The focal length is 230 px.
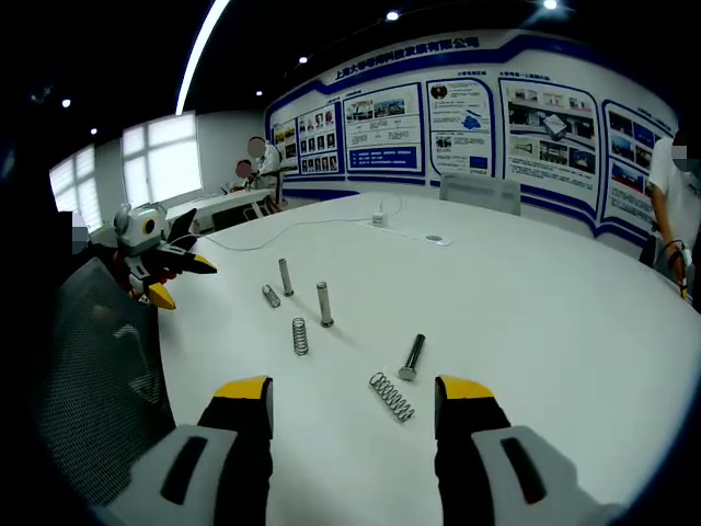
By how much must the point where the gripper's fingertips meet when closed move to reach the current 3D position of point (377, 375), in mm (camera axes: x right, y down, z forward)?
(18, 39, 81)

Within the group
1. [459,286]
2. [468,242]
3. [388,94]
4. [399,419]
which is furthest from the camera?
[388,94]

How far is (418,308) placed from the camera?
29.9cm

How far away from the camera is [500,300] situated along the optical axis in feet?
0.969

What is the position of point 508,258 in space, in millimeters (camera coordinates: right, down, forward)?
(337, -29, 427)

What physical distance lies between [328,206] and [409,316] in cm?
78.3

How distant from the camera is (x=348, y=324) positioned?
27.9cm

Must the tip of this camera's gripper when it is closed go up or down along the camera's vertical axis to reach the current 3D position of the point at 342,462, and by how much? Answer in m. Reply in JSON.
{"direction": "down", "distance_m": 0.081}

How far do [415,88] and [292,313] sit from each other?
2528 millimetres

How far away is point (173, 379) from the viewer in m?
0.184

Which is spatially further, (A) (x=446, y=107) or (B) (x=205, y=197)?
(B) (x=205, y=197)

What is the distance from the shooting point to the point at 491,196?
0.943 m

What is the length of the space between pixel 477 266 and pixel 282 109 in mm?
4572

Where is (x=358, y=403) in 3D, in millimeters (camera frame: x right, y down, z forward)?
(3, 116, 179)

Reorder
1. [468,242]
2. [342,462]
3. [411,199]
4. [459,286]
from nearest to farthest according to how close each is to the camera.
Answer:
1. [342,462]
2. [459,286]
3. [468,242]
4. [411,199]

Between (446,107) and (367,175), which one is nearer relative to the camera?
(446,107)

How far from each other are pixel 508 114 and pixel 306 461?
2331mm

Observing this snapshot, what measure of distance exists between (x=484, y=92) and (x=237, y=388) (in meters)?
2.393

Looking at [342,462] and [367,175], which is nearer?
[342,462]

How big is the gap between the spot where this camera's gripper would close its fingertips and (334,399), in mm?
82

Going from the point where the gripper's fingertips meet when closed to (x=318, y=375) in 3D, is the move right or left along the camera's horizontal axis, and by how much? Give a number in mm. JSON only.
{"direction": "left", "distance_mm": 40}

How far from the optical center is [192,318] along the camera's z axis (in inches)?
11.51

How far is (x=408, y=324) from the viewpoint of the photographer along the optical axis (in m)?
0.272

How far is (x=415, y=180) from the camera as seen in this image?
2298mm

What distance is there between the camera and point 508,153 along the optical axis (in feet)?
4.876

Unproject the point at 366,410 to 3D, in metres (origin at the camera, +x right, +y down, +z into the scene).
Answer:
(0.010, 0.119, 0.172)

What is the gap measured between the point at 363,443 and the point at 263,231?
0.672 meters
